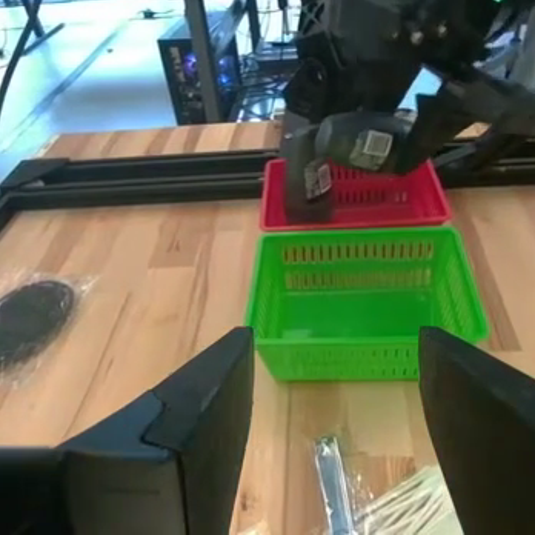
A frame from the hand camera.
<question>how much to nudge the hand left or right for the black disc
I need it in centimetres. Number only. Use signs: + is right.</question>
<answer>-24.8</answer>
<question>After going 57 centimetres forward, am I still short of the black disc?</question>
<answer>No</answer>
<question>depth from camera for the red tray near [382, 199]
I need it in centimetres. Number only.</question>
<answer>47.4</answer>
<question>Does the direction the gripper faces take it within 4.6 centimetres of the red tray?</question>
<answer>No</answer>
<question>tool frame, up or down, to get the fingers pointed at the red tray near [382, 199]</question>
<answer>down</answer>
